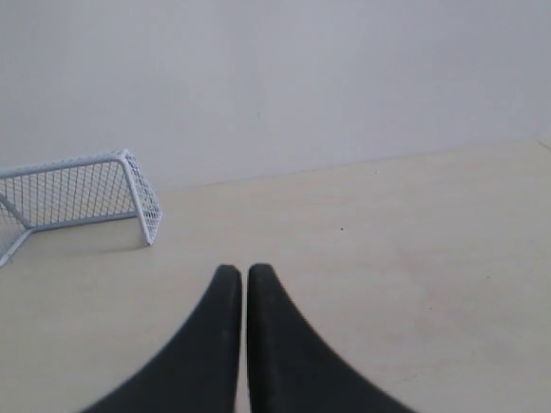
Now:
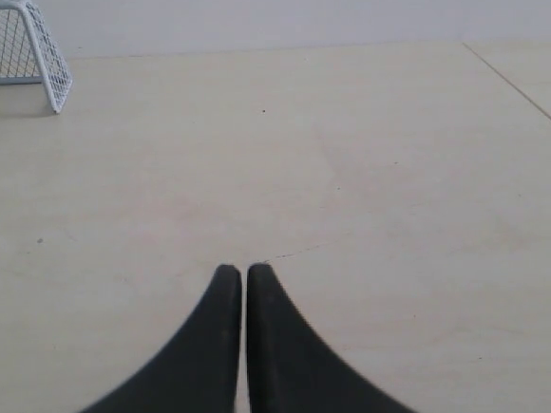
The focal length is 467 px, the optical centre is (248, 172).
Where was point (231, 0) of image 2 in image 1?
[299, 127]
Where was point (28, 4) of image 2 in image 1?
[127, 155]
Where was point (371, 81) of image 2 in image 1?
[447, 188]
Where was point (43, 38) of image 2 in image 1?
[138, 180]
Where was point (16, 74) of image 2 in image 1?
[114, 211]
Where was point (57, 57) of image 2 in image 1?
[150, 195]
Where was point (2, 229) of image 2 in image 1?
[106, 364]
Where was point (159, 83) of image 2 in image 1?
[238, 208]
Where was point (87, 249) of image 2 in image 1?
hidden
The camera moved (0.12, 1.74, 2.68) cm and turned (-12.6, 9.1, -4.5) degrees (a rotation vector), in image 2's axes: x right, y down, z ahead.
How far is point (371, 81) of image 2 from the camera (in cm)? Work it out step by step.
Same point in image 1: (447, 188)
Lens distortion: small
With the camera's turn undone = (447, 188) rotated by (12.6, -9.1, 4.5) degrees = (368, 98)
Disparity in y = 98 - 81 = 17 px
Pixels from centre = 98 - 172 = -74 px
Depth = (focal length · move down - pixels from centre · move ahead) / disparity = (467 · 1.74 - (-74) · 2.68) / 17 = (812.58 - (-198.32)) / 17 = 1010.9 / 17 = 59.5 cm
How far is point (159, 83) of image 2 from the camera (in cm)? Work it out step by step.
Same point in image 1: (238, 208)
Lens distortion: small
With the camera's turn undone = (238, 208) rotated by (12.6, -9.1, 4.5) degrees = (164, 100)
Disparity in y = 100 - 83 = 17 px
Pixels from centre = 100 - 172 = -72 px
Depth = (focal length · move down - pixels from centre · move ahead) / disparity = (467 · 1.74 - (-72) · 2.68) / 17 = (812.58 - (-192.96)) / 17 = 1005.54 / 17 = 59.1 cm
